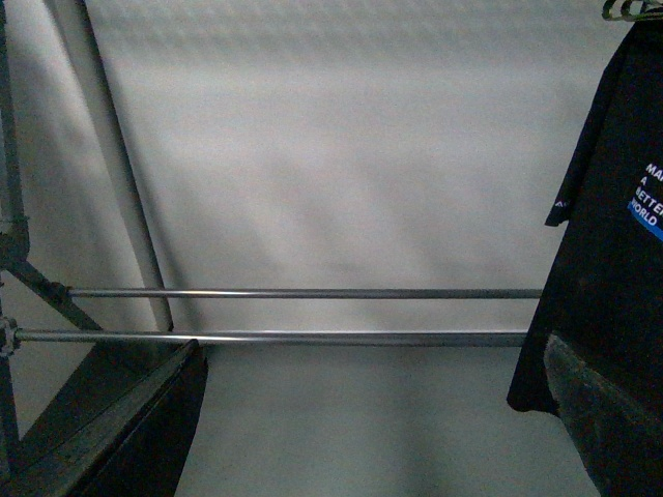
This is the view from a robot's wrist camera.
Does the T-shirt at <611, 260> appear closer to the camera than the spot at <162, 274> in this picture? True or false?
true

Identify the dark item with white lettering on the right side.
It is a black garment, probably a T-shirt, with white and blue print on it.

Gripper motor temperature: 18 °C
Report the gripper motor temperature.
18 °C

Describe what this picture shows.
Two horizontal metal bars cross in front of a pale backdrop, with a black printed garment hanging on the right and dark gripper fingers at the lower edges.

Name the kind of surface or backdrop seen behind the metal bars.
A plain pale grey-white backdrop

